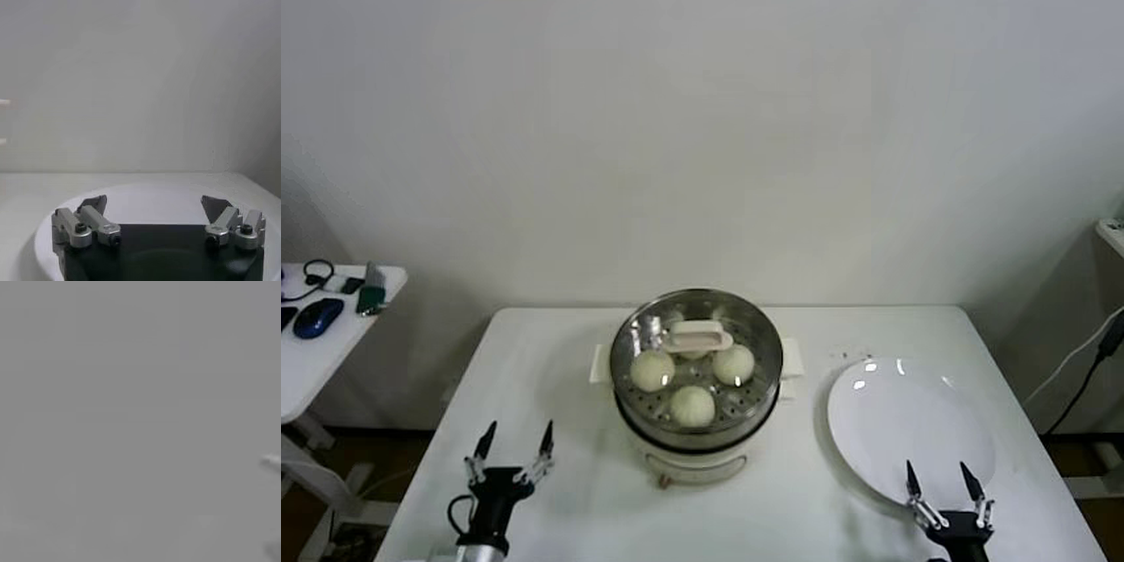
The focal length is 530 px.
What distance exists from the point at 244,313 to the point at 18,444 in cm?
29.8

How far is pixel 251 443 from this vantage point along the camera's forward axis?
0.633m

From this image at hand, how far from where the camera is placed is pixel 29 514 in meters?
0.614

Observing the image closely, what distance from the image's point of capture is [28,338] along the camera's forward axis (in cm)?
60.5

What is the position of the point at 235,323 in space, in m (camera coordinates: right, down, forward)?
(0.104, -0.109, 0.623)

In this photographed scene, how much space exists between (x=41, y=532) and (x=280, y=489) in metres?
0.285

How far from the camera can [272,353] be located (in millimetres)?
629

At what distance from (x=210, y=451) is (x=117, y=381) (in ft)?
0.444

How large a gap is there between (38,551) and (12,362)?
0.736 feet

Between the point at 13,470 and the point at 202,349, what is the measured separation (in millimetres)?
259

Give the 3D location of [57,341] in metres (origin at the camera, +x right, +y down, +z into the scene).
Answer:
(-0.097, -0.091, 0.608)

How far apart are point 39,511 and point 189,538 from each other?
0.594ft

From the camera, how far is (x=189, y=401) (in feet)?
2.047

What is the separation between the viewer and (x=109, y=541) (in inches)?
24.56

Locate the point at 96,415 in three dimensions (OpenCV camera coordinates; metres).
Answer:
(-0.053, -0.006, 0.616)

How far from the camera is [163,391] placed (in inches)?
24.43

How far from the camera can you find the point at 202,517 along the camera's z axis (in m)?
0.632

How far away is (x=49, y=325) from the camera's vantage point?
23.85 inches
